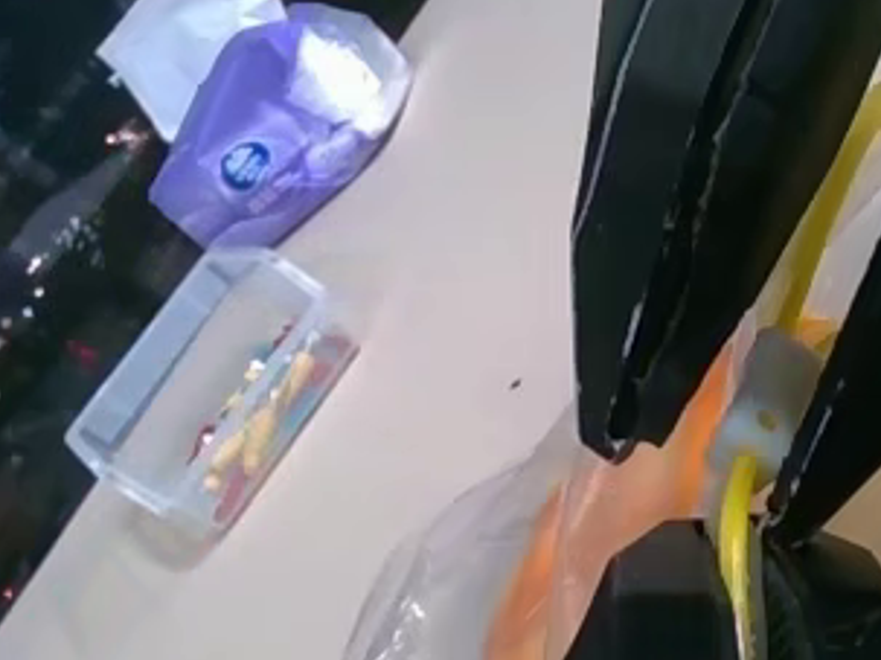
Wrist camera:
**How wide does the crinkly bag near 298,106 measure in inches?**
3.3in

**What is the maximum extent of the crinkly bag near 298,106 in inches?**
5.4in

**What's the depth to the crinkly bag near 298,106 in inches?**
21.2in

